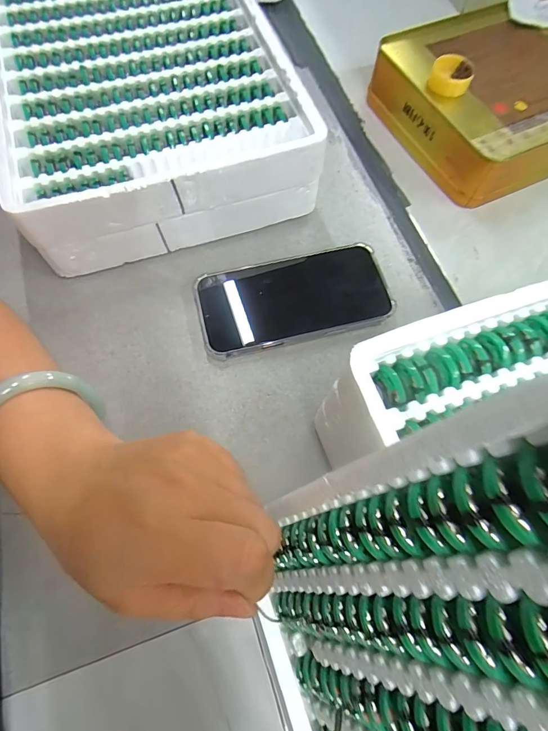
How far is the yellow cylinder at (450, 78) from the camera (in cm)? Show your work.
Edge pixels: (428, 76), (474, 76)
Actual size ≈ 4.5 cm
Size in pixels = 474 - 428 = 46 px
Focal length ≈ 390 px
Distance = focal length × actual size / size in pixels = 390 × 4.5 / 46 = 38.2 cm
